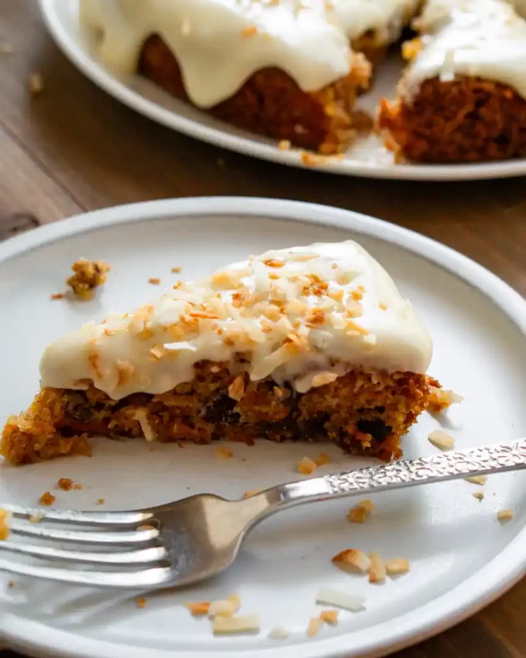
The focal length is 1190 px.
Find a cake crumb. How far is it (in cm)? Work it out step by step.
Pixel: (87, 277)
Edge pixels: (73, 292), (103, 261)
Size in the image = √((103 - 73)² + (292 - 261)²) = 43 px
Real size ≈ 1.4 cm
Depth = focal length · real size / size in the image = 1190 · 1.4 / 43 = 38.7 cm
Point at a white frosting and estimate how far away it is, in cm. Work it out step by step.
Pixel: (255, 322)
Edge pixels: (43, 359), (408, 304)
Size in the image = √((408 - 43)² + (359 - 304)²) = 369 px
Real size ≈ 10.3 cm
Depth = focal length · real size / size in the image = 1190 · 10.3 / 369 = 33.2 cm
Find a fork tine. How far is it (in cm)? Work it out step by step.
Pixel: (84, 533)
Edge pixels: (9, 528), (157, 538)
Size in the image = √((157 - 9)² + (538 - 528)²) = 148 px
Real size ≈ 3.8 cm
Depth = focal length · real size / size in the image = 1190 · 3.8 / 148 = 30.6 cm
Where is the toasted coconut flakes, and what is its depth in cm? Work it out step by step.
Pixel: (340, 599)
Edge pixels: (316, 594), (363, 604)
Size in the image = √((363 - 316)² + (604 - 594)²) = 48 px
Real size ≈ 1.2 cm
Depth = focal length · real size / size in the image = 1190 · 1.2 / 48 = 29.8 cm
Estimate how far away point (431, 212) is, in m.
0.45
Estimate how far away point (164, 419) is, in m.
0.34
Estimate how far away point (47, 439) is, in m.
0.33
